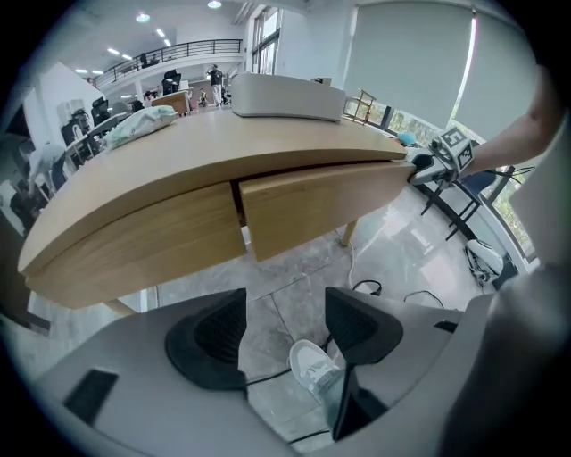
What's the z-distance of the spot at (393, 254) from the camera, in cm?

59.3 cm

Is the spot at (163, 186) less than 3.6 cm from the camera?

No

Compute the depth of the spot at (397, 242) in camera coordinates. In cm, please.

65.3 cm

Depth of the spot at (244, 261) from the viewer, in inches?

20.3 in

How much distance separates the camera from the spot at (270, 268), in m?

0.508 m

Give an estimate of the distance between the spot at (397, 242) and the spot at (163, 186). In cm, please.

93.8 cm

